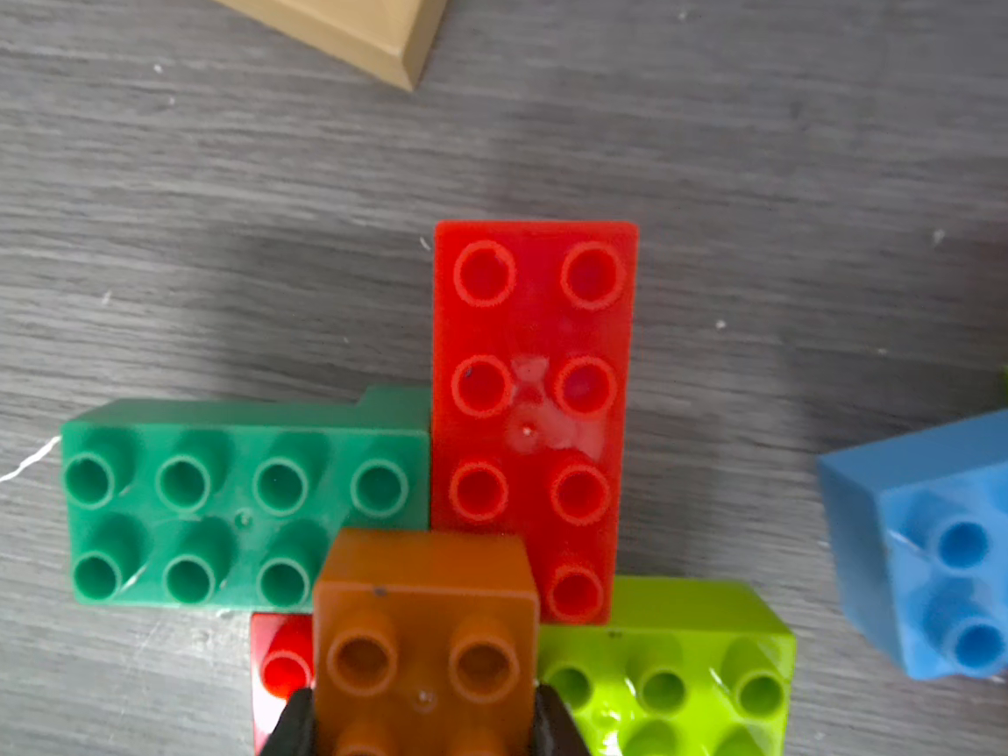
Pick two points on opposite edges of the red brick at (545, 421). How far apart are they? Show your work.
Actual span: about 3.1 cm
Opposite edges: (432, 420), (625, 423)
Apparent span = sqrt((625 - 432)^2 + (423 - 420)^2) = 193 px
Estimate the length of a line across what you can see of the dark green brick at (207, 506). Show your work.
Actual span: about 6.3 cm
Opposite edges: (67, 514), (429, 495)
Apparent span = sqrt((429 - 67)^2 + (514 - 495)^2) = 362 px
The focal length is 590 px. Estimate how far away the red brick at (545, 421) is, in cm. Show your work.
Distance = focal length * actual span / apparent span = 590 * 3.1 / 193 = 9.5 cm
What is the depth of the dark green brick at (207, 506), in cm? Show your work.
Distance = focal length * actual span / apparent span = 590 * 6.3 / 362 = 10.3 cm
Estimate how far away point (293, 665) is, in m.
0.105
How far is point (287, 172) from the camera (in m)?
0.133
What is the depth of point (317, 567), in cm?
9.9
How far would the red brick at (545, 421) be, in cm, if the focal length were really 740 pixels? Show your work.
Distance = focal length * actual span / apparent span = 740 * 3.1 / 193 = 11.9 cm
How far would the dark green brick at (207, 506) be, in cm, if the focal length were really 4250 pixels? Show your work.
Distance = focal length * actual span / apparent span = 4250 * 6.3 / 362 = 74.0 cm
